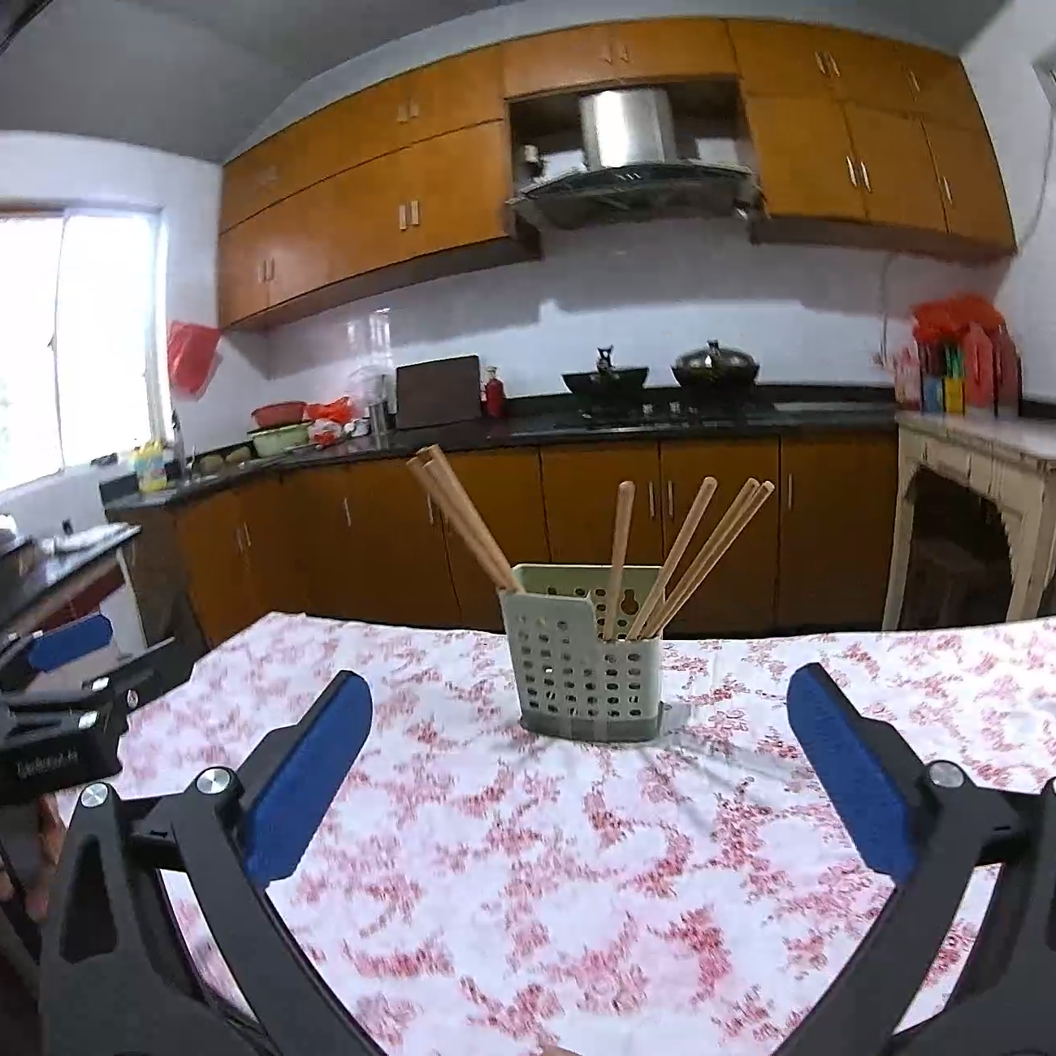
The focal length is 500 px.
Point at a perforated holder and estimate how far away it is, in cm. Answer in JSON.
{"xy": [583, 687], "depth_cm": 40.4}
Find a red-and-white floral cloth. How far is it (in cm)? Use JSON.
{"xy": [498, 889], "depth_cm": 26.8}
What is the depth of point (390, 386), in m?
2.21
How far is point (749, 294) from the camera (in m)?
1.82
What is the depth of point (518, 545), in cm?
170.9
